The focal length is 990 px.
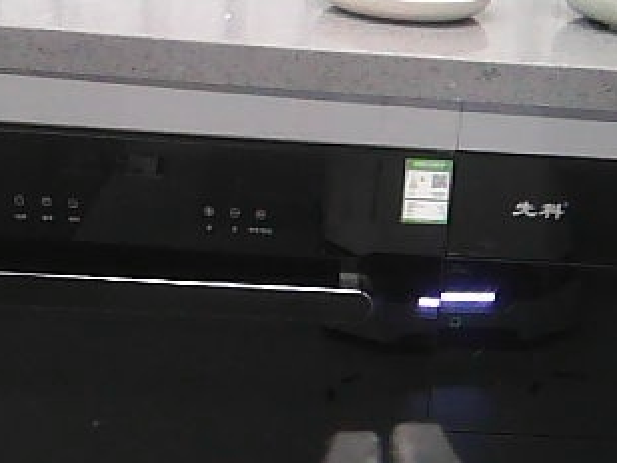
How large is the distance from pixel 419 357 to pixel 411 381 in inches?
1.17

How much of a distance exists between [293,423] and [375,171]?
293 mm

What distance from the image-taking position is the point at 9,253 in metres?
0.981

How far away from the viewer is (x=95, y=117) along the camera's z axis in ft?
3.036

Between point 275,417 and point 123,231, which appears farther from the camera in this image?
point 275,417

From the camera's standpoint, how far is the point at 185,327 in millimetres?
1001

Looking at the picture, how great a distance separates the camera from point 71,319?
1001mm

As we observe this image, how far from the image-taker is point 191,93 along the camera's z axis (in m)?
0.913

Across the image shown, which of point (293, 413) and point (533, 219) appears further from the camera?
point (293, 413)

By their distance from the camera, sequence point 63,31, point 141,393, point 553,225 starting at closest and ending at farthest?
point 63,31 < point 553,225 < point 141,393

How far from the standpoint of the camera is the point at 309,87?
0.902 m

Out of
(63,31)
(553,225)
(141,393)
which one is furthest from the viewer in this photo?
(141,393)

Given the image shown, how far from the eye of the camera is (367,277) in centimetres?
97.8

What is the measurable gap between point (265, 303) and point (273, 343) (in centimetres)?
6.1

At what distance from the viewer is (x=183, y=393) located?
1033mm

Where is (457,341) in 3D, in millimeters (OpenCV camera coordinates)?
(153, 114, 1005)

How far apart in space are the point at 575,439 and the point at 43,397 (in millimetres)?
562

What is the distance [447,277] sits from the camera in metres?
0.978

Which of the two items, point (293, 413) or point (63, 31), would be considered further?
point (293, 413)

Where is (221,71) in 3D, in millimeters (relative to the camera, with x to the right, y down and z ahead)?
(-78, -144, 900)

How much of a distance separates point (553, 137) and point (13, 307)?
550mm

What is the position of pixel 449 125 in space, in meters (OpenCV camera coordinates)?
(0.132, -0.099, 0.916)

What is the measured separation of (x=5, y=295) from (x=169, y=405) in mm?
199
